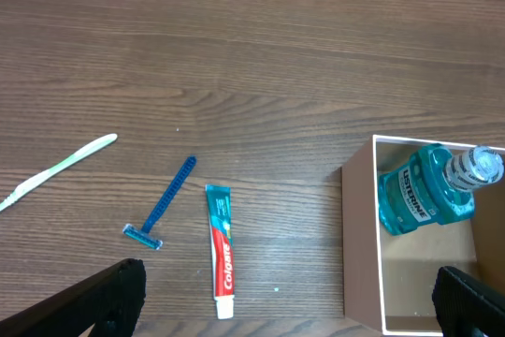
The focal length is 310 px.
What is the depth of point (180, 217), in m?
0.355
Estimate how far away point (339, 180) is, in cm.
40.1
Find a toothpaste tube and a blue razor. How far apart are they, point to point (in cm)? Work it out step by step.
Toothpaste tube: at (217, 192), depth ≈ 35.7 cm
Blue razor: at (138, 234), depth ≈ 33.5 cm
Offset in the image plane ≈ 9.4 cm
Depth offset = 35.7 - 33.5 = 2.2 cm
Total distance = √(offset in the image plane² + depth offset²) = √(9.4² + 2.2²) = 9.7 cm
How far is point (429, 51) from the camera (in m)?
0.498
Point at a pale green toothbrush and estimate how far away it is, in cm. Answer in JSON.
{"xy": [98, 144], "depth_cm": 36.3}
